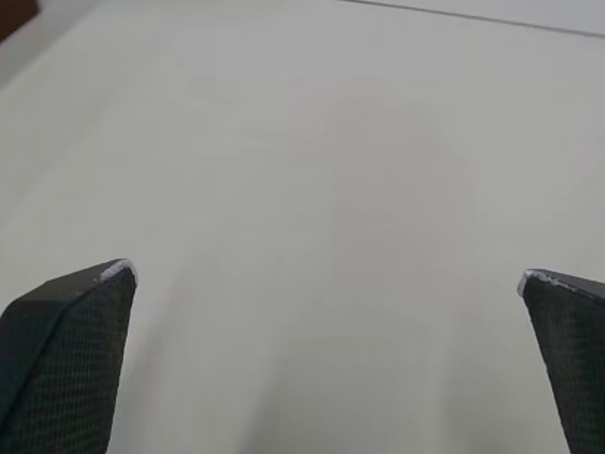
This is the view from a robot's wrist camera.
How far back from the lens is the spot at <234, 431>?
5.0 inches

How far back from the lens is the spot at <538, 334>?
3.8 inches

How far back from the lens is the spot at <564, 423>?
3.5 inches

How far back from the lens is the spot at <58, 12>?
10.3 inches

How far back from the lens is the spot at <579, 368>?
3.3 inches

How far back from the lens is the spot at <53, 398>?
2.6 inches

